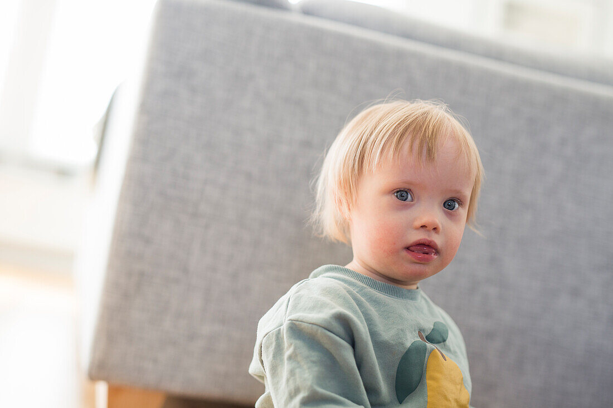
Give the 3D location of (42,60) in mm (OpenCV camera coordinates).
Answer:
(-1428, -778, 2557)

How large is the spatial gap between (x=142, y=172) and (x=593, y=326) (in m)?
0.76

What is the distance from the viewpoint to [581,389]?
781mm

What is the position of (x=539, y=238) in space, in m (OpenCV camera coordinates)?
(0.39, 0.06, 0.78)

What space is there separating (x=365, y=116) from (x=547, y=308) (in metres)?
0.47

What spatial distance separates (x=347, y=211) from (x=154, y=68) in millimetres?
369

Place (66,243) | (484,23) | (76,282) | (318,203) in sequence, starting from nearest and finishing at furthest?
(318,203) → (76,282) → (66,243) → (484,23)

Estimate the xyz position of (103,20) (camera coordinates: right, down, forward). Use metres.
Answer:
(-1.12, -1.02, 2.62)

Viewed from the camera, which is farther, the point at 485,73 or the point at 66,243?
the point at 66,243

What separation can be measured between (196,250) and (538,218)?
55cm

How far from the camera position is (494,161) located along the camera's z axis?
0.78m

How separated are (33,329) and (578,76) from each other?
1.38m

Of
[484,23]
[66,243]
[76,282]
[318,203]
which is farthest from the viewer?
[484,23]

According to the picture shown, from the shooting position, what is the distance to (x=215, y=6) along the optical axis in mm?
713

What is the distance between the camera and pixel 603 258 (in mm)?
798

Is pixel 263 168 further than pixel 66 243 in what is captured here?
No

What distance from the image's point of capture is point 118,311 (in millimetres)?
662

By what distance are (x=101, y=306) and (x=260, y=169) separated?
0.30m

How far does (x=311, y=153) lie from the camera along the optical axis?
735mm

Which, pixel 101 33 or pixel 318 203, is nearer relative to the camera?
pixel 318 203

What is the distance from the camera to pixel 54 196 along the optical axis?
2408 millimetres

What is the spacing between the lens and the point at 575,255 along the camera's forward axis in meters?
0.79

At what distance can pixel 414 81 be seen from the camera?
0.77 metres
